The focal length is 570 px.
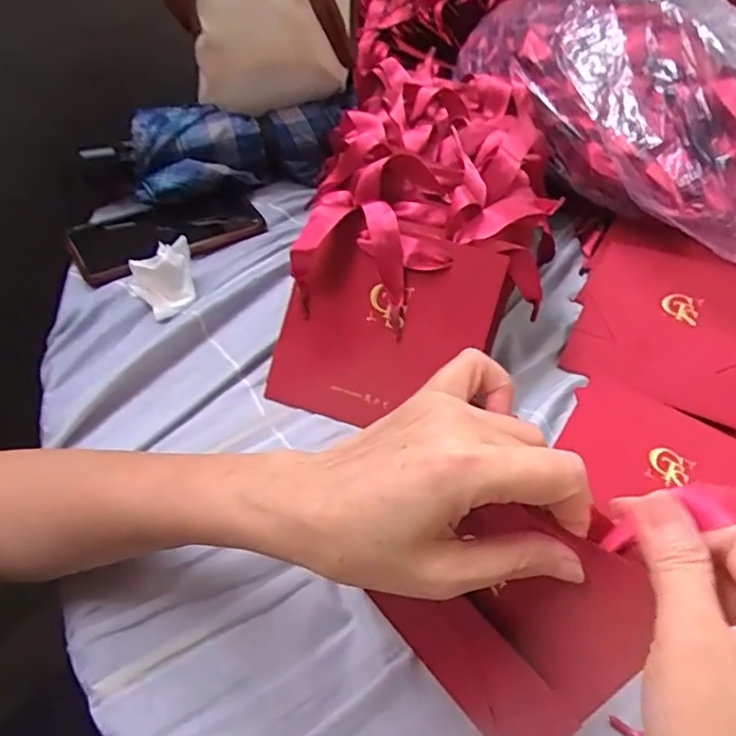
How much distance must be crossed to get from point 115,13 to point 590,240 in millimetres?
593

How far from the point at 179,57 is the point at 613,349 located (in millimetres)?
621

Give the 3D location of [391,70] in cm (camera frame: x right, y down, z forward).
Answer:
(2.2, -27.6, 53.4)

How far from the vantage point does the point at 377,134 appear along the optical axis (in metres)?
0.44

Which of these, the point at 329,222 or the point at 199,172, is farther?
the point at 199,172

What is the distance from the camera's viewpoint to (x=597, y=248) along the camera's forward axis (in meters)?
0.53

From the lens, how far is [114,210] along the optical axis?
1.728ft

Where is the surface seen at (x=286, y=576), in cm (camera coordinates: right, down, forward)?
(-4.6, 11.9, 32.8)

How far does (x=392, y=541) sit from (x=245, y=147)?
17.89 inches

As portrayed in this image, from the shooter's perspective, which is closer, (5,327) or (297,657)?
(297,657)

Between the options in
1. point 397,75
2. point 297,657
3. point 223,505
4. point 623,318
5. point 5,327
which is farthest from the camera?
point 5,327

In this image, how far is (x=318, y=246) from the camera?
38.4 centimetres

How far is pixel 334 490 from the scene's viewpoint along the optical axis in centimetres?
21.8

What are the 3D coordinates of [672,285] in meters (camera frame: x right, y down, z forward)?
(0.254, -0.068, 0.479)

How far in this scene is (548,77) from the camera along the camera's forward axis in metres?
0.52

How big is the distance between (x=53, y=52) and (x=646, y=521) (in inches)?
35.38

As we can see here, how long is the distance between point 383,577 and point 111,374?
282 mm

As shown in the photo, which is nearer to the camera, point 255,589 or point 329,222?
point 255,589

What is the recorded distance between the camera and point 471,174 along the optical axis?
1.350 feet

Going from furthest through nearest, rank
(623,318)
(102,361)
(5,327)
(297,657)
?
(5,327) > (623,318) > (102,361) > (297,657)

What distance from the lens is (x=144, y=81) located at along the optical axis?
2.507ft

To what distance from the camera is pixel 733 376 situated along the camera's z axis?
1.384ft

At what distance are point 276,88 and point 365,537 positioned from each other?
1.671ft
